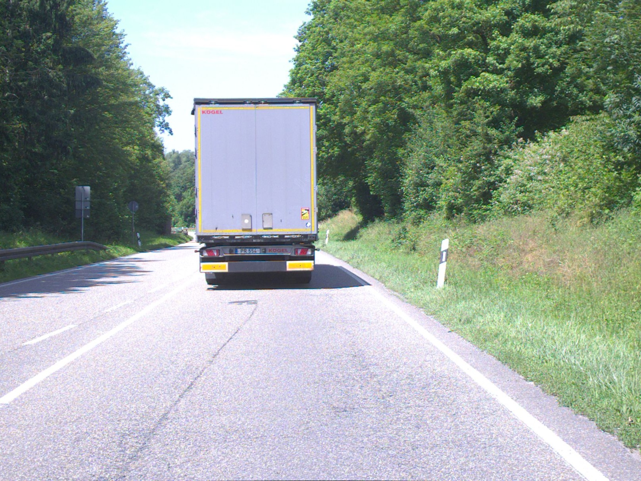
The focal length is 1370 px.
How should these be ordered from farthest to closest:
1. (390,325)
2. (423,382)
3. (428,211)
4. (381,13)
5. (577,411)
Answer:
(381,13) > (428,211) > (390,325) > (423,382) > (577,411)

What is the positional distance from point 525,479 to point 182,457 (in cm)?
220

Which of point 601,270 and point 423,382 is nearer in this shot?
point 423,382

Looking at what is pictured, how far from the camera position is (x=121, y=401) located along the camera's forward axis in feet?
37.5

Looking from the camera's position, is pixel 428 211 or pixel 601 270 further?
pixel 428 211

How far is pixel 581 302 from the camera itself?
2249cm

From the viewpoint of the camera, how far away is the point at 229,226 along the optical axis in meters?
27.8

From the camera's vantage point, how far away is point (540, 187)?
40615 mm

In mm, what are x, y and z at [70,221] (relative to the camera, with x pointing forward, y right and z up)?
(72534, -13239, 1025)

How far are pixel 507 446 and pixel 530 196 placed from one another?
32015 millimetres

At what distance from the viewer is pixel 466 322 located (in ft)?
63.4

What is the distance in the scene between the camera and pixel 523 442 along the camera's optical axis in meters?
9.41

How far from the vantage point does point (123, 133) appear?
79697 millimetres

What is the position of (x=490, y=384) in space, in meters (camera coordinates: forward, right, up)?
(12.69, 1.57, -1.32)

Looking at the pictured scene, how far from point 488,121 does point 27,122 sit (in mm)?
26286

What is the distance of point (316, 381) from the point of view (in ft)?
41.9

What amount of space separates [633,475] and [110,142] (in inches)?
2588

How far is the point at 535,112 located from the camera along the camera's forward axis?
47831 mm

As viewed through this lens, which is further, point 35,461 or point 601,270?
point 601,270

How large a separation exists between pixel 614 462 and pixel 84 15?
6632cm

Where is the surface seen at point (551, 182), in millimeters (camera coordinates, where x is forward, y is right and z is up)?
(40745, 6847, 1701)

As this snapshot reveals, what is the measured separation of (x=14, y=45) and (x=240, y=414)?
142 feet

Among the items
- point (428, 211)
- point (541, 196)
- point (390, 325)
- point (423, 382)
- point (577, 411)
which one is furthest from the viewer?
point (428, 211)
